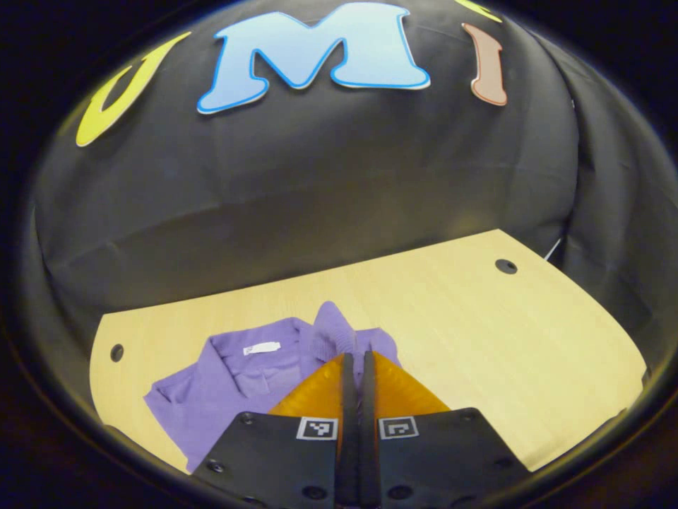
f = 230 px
please estimate depth for the spot at pixel (x=369, y=127)
[m] Answer in JSON. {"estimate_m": 0.330}
please estimate depth for the table at pixel (x=485, y=332)
[m] Answer in JSON. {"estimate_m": 0.273}
please estimate depth for the garment at pixel (x=228, y=378)
[m] Answer in JSON. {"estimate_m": 0.251}
please estimate depth for the spot at pixel (x=453, y=278)
[m] Answer in JSON. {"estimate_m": 0.398}
please estimate depth for the spot at pixel (x=365, y=428)
[m] Answer in JSON. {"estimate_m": 0.060}
please estimate depth for the spot at pixel (x=497, y=246)
[m] Answer in JSON. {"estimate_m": 0.464}
Identify the one closer to the camera: the spot at pixel (x=437, y=383) or the spot at pixel (x=527, y=136). Answer in JSON. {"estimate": "spot at pixel (x=437, y=383)"}
depth of the spot at pixel (x=286, y=140)
[m] Answer in JSON. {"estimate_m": 0.322}
